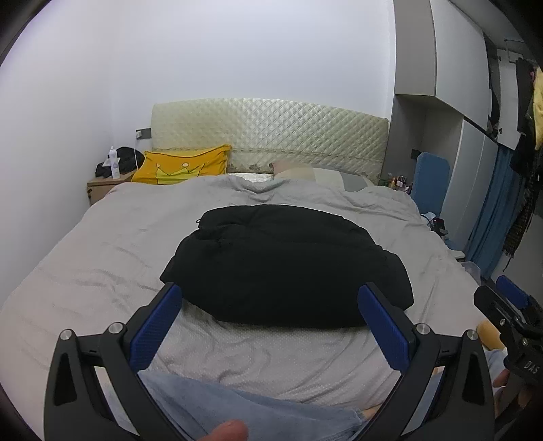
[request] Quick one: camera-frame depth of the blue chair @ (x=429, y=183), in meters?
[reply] About 1.036 m.
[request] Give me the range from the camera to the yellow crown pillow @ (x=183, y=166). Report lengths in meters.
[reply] Somewhere near 1.151 m.
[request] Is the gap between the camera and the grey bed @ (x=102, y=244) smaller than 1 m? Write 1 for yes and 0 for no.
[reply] 1
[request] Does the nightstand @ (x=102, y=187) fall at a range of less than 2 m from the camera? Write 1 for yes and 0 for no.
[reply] 1
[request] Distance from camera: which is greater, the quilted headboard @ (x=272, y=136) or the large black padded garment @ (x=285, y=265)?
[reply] The more distant is the quilted headboard.
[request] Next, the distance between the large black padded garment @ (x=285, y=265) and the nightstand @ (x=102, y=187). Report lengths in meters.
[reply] Around 1.363 m, point to point.
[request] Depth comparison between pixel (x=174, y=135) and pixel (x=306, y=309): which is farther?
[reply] Pixel (x=174, y=135) sits farther back.
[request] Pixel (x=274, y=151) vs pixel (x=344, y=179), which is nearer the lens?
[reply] Pixel (x=344, y=179), it seems.
